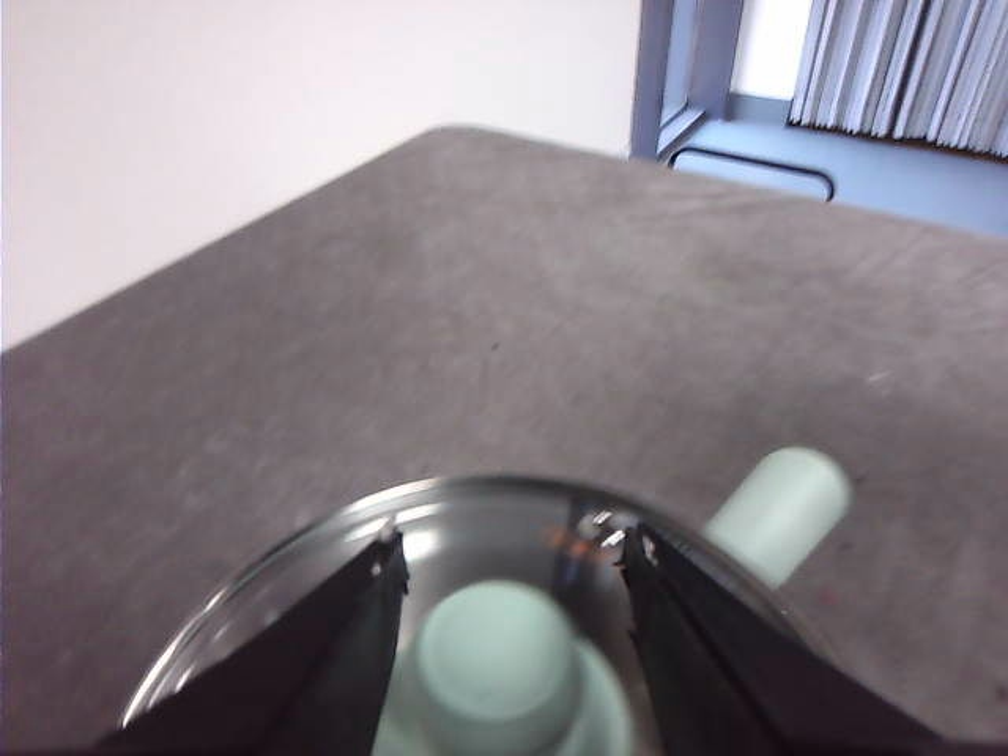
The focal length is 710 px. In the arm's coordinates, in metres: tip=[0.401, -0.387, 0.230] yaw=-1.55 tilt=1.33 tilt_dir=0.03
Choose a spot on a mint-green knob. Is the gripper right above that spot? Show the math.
Mint-green knob: pixel (495, 652)
Spot straight below the gripper: (519, 565)
Error right in the image: about -0.004 m
Error up in the image: about -0.018 m
Image right, in the arm's axes = (cos(yaw), sin(yaw)) = (cos(-1.55), sin(-1.55)) = (0.021, -1.000)
Image up, in the arm's axes = (-sin(yaw), cos(yaw)) = (1.000, 0.021)
Move = error right * image right + error up * image up = -0.004 * (0.021, -1.000) + (-0.018) * (1.000, 0.021) = (-0.018, 0.004) m
New position = tip + move = (0.401, -0.387) + (-0.018, 0.004) = (0.383, -0.383) m
Length of the move = sqrt((-0.018)^2 + 0.004^2) = 0.018 m
Lined up (within 0.02 m)? 0.018 < 0.02, so yes
